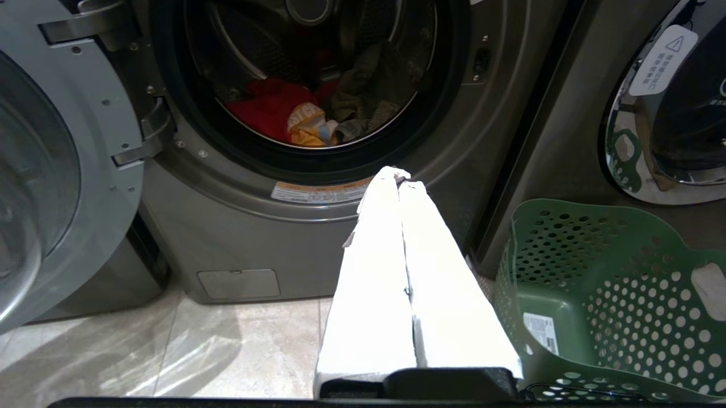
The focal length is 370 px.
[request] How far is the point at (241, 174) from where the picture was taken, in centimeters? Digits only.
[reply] 61.0
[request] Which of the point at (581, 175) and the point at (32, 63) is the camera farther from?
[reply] point at (581, 175)
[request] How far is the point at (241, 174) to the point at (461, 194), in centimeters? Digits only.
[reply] 38.7
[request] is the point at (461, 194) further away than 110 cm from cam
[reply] nope
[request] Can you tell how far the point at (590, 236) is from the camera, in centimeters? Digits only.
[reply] 76.6
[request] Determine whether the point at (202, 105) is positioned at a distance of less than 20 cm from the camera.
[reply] nope
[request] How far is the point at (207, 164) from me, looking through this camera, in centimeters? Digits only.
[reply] 58.6
